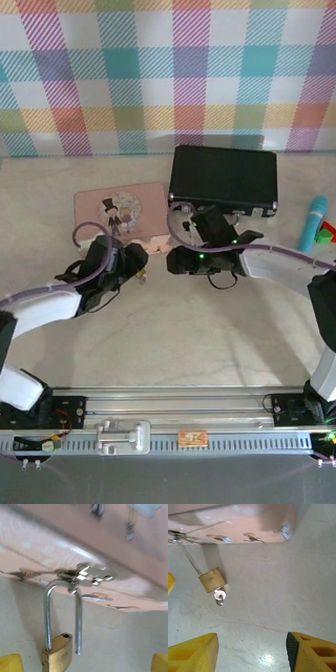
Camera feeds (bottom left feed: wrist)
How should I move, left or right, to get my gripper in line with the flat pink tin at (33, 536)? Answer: left
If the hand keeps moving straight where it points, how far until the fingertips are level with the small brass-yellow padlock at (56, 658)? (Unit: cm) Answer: approx. 2.8 cm
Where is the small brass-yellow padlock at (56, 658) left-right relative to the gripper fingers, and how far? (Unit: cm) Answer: 2.2 cm to the left
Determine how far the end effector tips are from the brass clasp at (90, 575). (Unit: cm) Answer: approx. 4.7 cm
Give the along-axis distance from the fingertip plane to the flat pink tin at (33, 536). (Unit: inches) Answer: approx. 0.3 in
